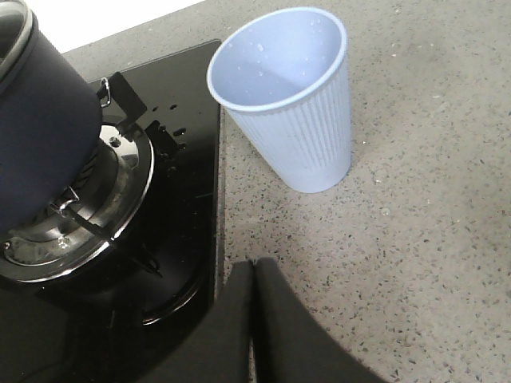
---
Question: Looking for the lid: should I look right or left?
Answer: left

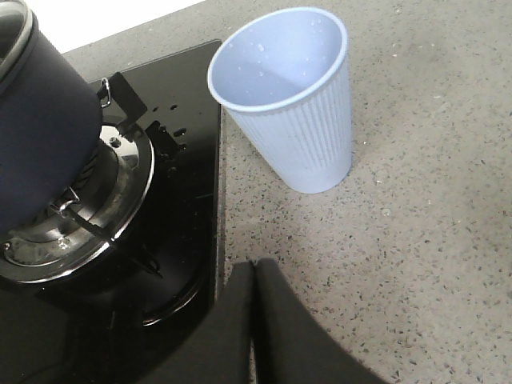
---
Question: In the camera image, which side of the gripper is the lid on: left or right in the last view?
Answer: left

